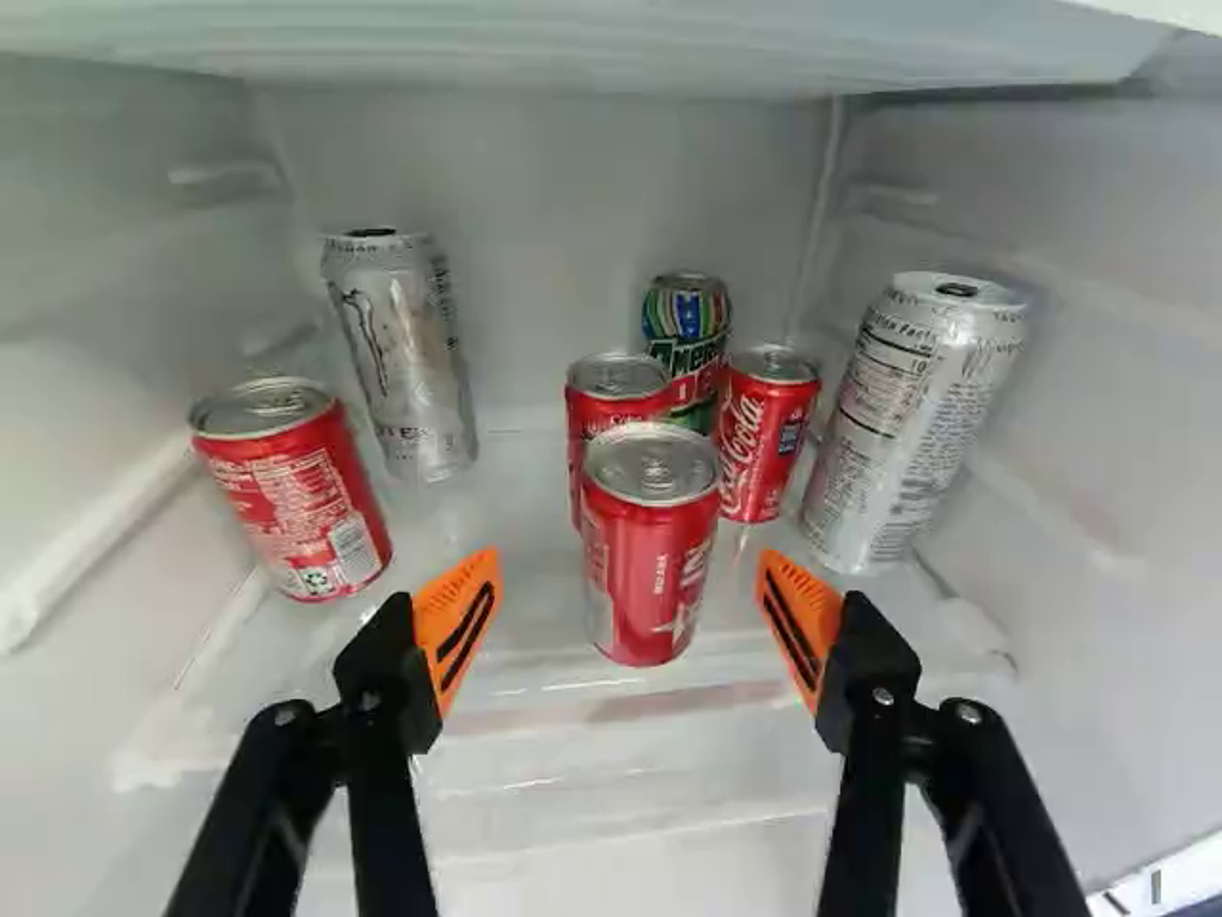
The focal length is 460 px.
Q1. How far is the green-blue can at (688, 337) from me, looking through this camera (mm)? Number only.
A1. 323

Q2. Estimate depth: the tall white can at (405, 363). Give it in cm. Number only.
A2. 26.5

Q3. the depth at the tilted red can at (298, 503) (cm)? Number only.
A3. 20.1

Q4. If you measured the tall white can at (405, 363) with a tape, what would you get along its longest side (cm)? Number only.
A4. 15.2

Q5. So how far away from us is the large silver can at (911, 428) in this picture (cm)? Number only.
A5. 20.7

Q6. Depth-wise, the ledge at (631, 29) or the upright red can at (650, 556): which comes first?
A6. ledge

